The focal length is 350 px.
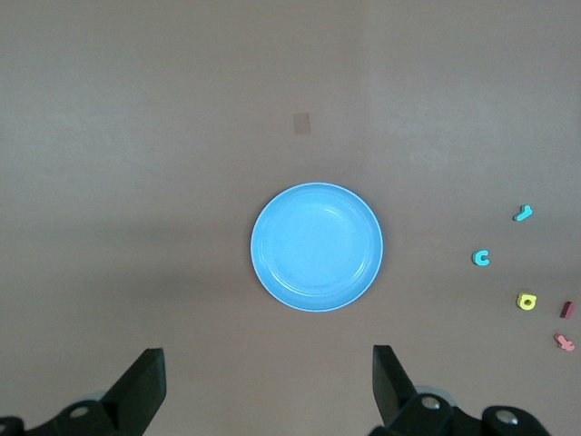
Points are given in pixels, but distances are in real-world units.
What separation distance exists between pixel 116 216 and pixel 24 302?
213mm

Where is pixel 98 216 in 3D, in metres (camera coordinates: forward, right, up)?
(0.545, -0.304, 0.008)

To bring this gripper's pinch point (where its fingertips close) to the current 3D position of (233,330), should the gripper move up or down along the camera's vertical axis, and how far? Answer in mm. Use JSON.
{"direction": "down", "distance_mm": 113}

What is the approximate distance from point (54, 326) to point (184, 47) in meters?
0.488

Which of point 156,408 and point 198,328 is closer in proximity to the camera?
point 156,408

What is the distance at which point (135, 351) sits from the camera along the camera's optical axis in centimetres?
57.6

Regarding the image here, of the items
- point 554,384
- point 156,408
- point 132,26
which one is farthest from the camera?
point 554,384

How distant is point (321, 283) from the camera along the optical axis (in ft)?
1.819

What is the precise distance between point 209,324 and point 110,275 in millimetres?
176

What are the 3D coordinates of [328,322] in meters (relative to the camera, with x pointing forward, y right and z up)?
(0.569, 0.056, -0.163)

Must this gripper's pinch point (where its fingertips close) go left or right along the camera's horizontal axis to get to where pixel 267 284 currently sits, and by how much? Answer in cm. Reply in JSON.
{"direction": "left", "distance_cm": 2.9}

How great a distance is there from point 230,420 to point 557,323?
0.566 metres

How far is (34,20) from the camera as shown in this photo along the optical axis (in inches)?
19.83

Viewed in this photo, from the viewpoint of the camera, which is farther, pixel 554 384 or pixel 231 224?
pixel 554 384

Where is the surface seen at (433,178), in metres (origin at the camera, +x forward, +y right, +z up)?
(0.536, 0.214, 0.066)

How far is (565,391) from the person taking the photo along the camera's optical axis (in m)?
0.586

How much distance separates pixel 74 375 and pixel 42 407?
82mm

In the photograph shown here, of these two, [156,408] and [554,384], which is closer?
[156,408]

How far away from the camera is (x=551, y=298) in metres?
0.563

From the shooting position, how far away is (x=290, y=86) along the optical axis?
20.35 inches

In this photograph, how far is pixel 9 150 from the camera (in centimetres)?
53.0

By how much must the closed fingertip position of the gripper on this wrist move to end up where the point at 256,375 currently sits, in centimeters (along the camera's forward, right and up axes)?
(41.8, -5.1, -19.3)

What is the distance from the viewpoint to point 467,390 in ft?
1.920

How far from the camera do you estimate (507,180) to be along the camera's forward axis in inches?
21.11

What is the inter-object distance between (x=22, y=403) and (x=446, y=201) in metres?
0.772

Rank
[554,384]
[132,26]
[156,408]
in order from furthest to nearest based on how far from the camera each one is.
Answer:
1. [554,384]
2. [132,26]
3. [156,408]

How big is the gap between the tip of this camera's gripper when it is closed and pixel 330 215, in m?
0.388
